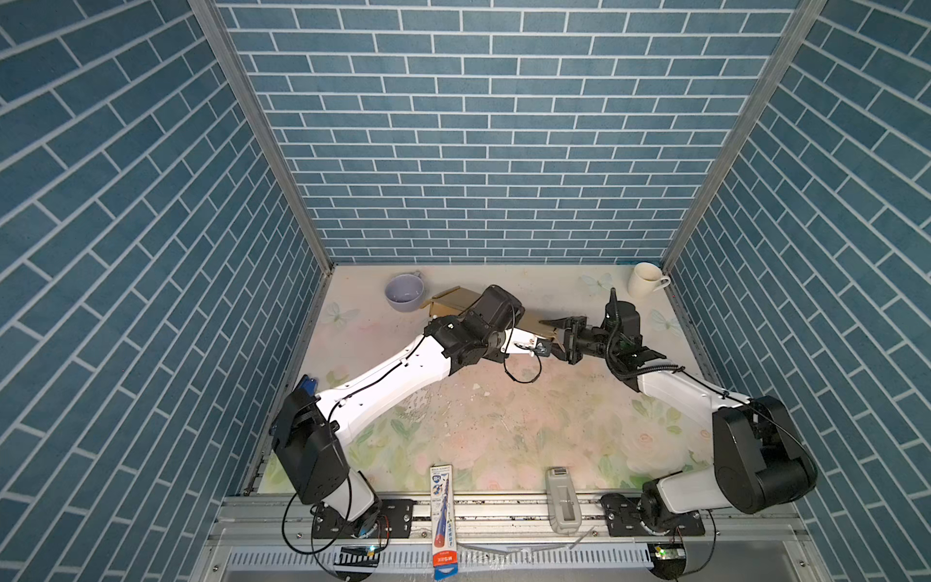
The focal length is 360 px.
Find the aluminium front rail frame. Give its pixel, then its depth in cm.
(504, 537), 73.6 cm
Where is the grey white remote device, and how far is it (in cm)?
(564, 513), 71.9 cm
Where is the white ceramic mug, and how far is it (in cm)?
(645, 278), 109.2 cm
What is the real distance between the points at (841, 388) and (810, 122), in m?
0.532
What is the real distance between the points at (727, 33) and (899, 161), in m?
0.421
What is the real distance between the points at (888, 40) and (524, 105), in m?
0.641
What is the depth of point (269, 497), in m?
0.797
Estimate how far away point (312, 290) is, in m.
1.208
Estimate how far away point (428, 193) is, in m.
1.060
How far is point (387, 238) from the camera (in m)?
1.197
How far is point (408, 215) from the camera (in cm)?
112.4
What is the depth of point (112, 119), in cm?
54.6
